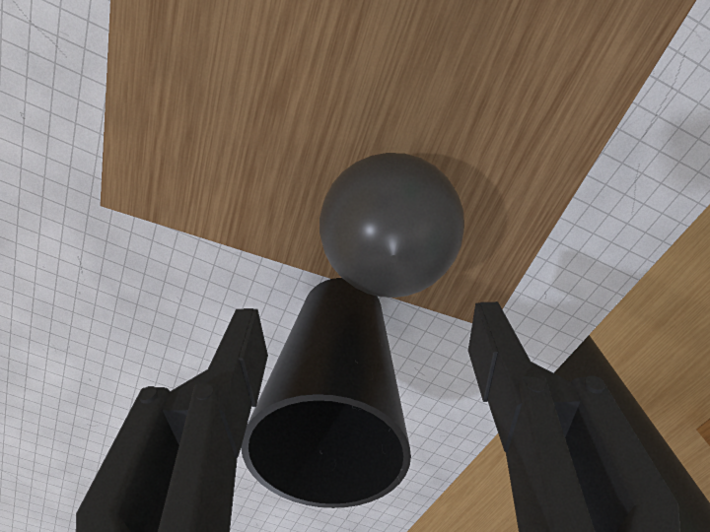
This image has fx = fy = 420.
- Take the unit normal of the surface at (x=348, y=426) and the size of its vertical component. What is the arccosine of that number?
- About 84 degrees.
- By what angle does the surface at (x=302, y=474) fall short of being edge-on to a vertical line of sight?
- About 6 degrees.
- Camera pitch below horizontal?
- About 61 degrees.
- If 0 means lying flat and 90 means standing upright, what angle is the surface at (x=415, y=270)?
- About 21 degrees.
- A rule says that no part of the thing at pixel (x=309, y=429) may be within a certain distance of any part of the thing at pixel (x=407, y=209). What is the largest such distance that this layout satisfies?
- About 15 millimetres.
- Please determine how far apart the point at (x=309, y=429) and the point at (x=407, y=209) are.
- About 124 millimetres.
